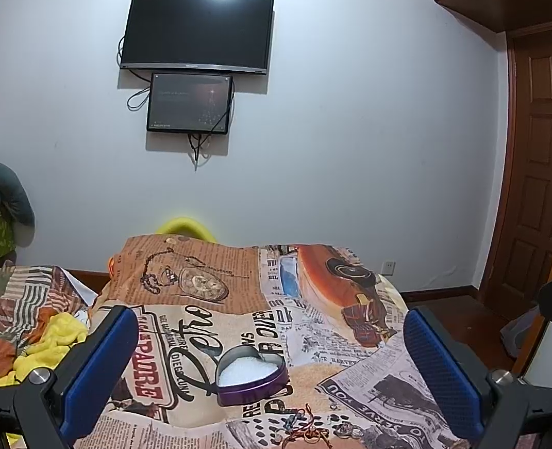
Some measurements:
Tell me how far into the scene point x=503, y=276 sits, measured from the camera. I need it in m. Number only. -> 1.769
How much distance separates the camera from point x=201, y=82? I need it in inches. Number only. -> 53.5
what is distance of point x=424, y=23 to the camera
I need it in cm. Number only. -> 154.6
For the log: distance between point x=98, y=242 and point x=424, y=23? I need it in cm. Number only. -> 233.8
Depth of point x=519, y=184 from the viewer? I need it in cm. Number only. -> 165.9
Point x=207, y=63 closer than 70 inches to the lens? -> Yep
